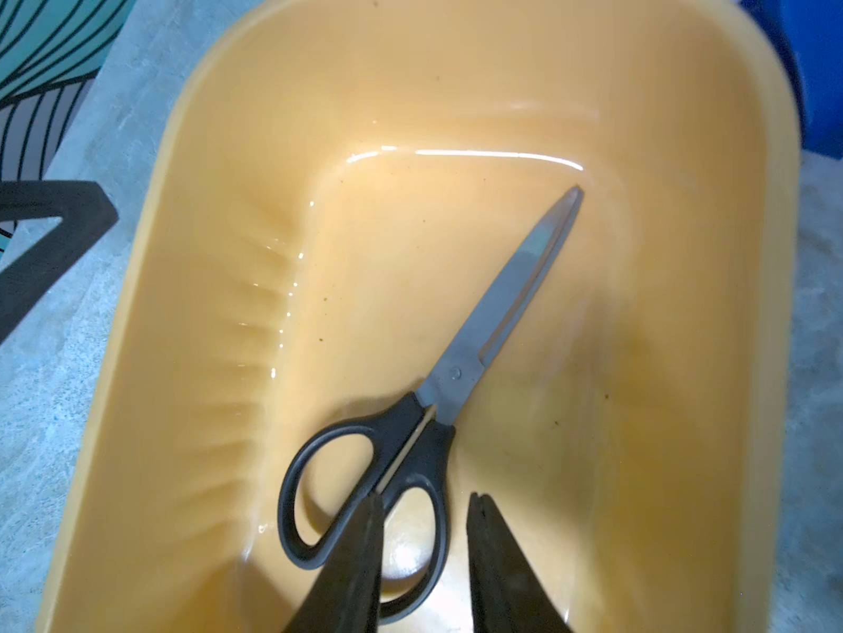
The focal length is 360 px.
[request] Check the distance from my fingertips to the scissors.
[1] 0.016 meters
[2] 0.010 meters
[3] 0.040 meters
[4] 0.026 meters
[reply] 3
